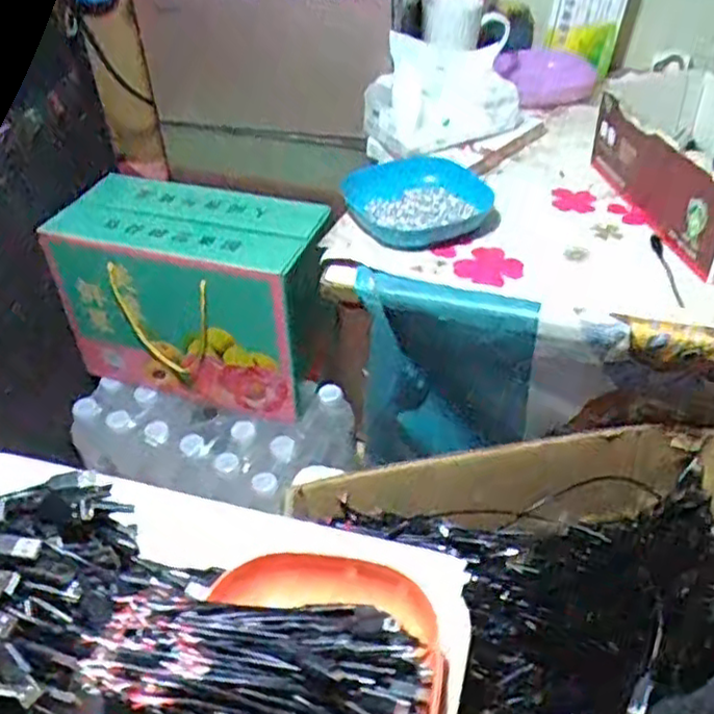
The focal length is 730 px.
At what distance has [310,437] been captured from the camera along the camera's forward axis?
943 mm

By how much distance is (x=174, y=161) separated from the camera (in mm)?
959

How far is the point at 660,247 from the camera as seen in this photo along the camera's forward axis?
0.685 meters

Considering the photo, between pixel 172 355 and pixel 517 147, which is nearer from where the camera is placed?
pixel 517 147

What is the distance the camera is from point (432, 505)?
2.382 feet

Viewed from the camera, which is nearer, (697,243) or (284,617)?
(284,617)

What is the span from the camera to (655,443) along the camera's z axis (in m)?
0.706

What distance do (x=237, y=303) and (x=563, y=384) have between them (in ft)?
1.240

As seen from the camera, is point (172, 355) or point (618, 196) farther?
point (172, 355)

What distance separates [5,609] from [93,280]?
569mm

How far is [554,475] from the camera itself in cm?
72.8

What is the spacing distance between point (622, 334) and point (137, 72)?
25.59 inches

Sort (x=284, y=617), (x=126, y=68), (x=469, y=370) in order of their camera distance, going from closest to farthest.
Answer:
1. (x=284, y=617)
2. (x=469, y=370)
3. (x=126, y=68)

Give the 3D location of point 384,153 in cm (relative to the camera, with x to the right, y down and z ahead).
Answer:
(3.1, -22.6, 81.1)

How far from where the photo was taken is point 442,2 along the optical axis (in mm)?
815

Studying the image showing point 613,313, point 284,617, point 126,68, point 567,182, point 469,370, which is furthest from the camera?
point 126,68

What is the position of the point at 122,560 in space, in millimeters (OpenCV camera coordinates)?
(-145, 126, 451)

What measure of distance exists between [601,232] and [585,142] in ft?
0.605

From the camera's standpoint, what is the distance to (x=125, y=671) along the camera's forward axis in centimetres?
36.8

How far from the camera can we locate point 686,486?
2.367ft

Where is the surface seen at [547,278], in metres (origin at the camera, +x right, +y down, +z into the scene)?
(0.172, -0.071, 0.657)

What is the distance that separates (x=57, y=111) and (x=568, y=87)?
632mm

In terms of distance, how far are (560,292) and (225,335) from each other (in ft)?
1.361
